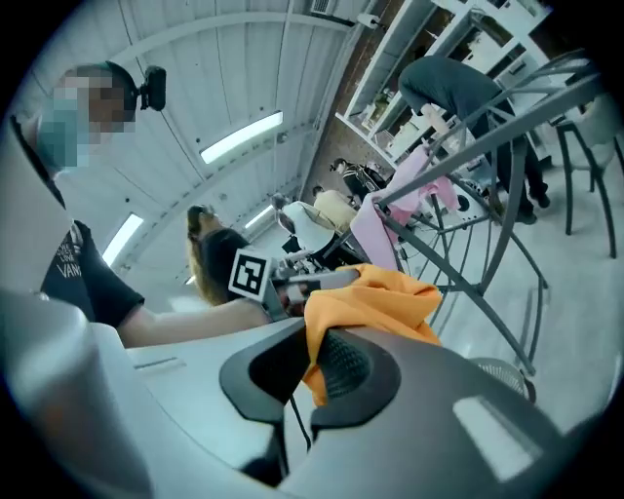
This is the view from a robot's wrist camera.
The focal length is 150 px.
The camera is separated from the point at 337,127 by 236.2 cm.
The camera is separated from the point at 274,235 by 547.7 cm.
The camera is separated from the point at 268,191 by 399.1 cm.
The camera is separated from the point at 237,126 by 160.7 cm.
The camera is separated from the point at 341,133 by 241.7 cm.
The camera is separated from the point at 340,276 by 18.9 cm.
